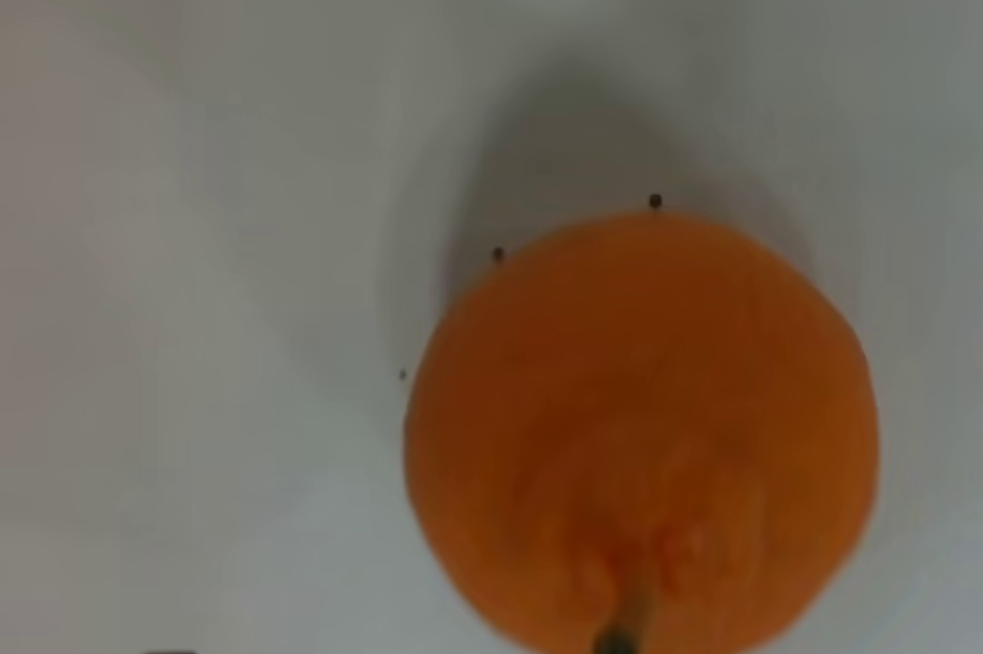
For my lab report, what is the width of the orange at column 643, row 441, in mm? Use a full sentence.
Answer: The real width of the orange at column 643, row 441 is roughly 78 millimeters.
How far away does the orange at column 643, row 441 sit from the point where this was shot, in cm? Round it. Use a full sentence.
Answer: The orange at column 643, row 441 sits 17 centimeters from the camera.
